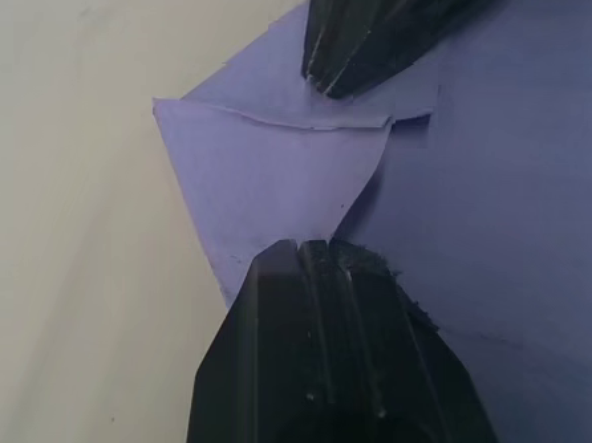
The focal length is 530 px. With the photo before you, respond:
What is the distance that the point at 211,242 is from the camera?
109 millimetres

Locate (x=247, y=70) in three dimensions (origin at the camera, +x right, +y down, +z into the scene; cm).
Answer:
(-1.2, -3.6, 12.3)

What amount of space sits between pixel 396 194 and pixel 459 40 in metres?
0.03

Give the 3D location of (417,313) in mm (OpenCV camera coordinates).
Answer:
(16, 12, 70)

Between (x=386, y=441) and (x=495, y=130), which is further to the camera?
(x=495, y=130)

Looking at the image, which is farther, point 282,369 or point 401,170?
point 401,170

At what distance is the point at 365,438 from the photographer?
58 millimetres

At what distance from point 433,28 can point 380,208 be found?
0.04 m

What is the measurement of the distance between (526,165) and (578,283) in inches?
0.88

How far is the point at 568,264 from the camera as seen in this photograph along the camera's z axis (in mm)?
87

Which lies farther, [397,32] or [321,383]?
[397,32]

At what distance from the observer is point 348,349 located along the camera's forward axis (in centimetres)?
6.3

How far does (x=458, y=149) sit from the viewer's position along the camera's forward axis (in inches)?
3.92

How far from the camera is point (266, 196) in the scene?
10.5 centimetres

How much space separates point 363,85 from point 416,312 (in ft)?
0.17

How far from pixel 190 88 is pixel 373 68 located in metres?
0.05

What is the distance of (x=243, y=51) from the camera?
0.13 m

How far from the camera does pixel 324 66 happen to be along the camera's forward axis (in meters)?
0.10

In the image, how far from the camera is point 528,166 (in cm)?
9.5

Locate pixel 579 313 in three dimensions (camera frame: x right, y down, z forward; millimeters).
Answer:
(44, 14, 83)

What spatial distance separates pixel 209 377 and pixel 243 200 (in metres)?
0.05
